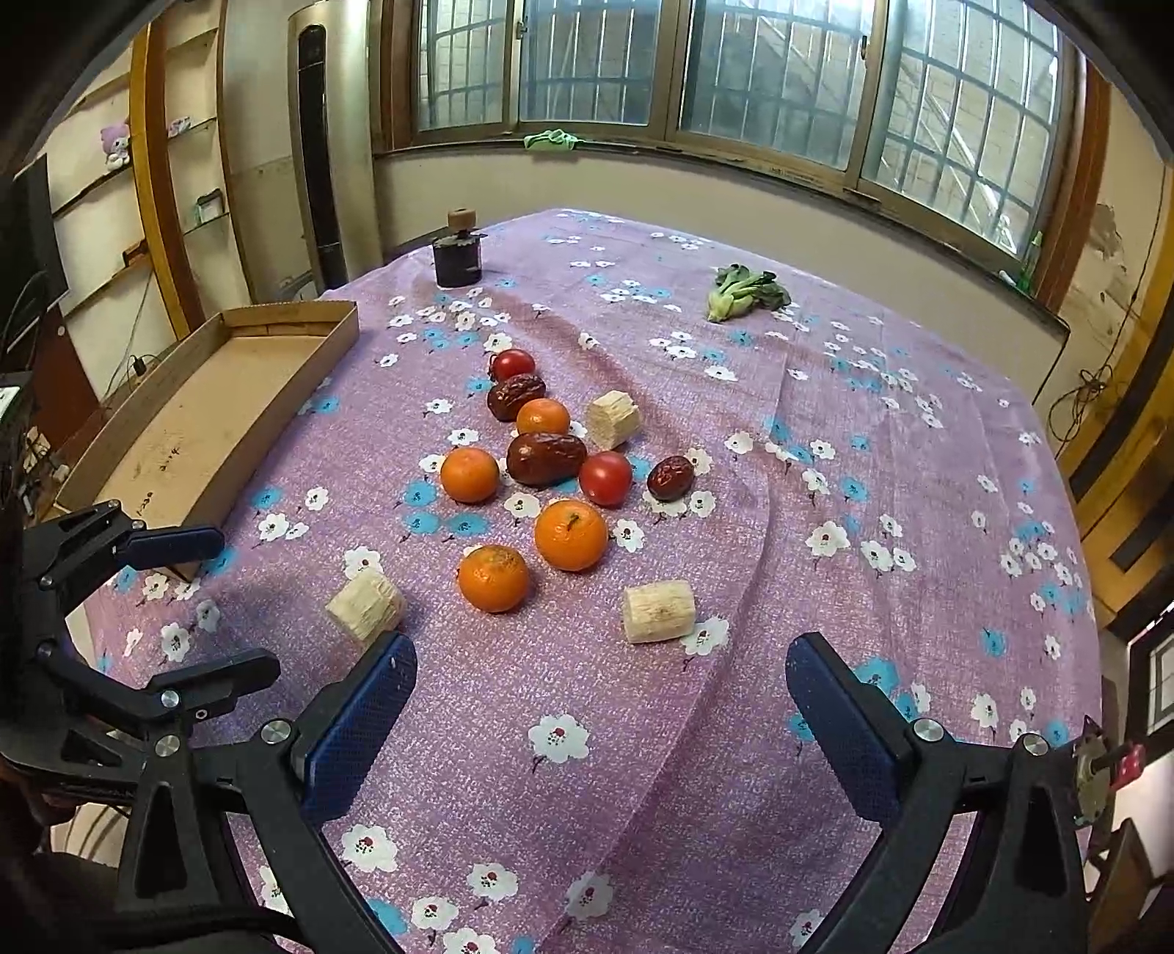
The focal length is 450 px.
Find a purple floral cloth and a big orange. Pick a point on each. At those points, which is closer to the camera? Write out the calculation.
Purple floral cloth: pixel (569, 787), depth: about 16.1 cm
Big orange: pixel (569, 531), depth: about 21.5 cm
Comparison: 16.1 < 21.5
Answer: purple floral cloth
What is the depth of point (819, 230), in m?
1.01
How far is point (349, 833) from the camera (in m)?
0.13
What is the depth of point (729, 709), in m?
0.19
